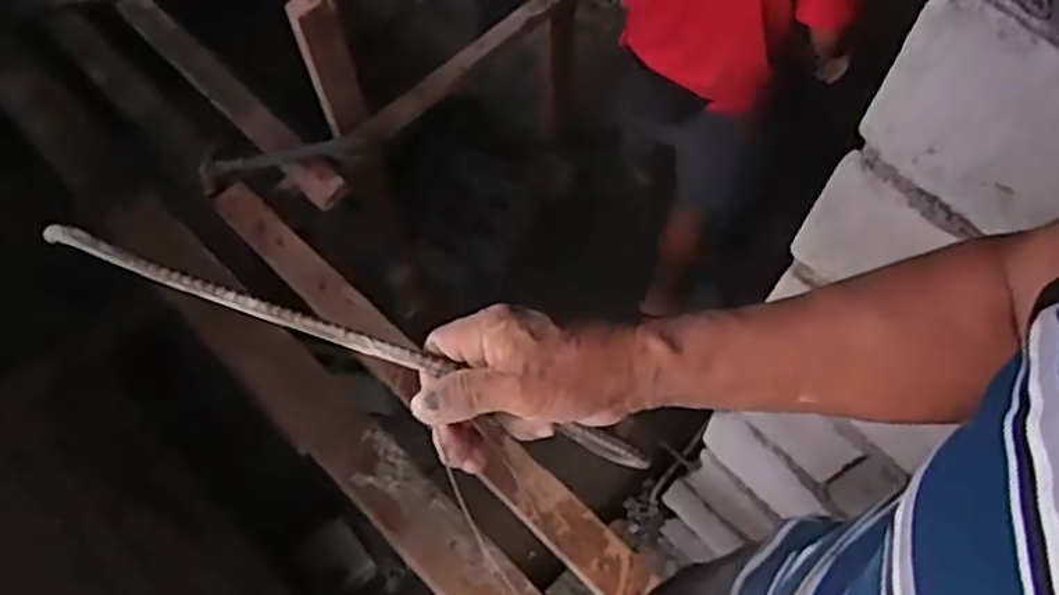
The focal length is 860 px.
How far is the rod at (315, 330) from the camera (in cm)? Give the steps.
Opposite edges: (49, 223), (650, 459)
True size ≈ 37.1 cm
Size in the image = √((650 − 49)² + (459 − 223)²) = 646 px
Distance from the camera = focal length × true size / size in the image = 860 × 37.1 / 646 = 49.4 cm
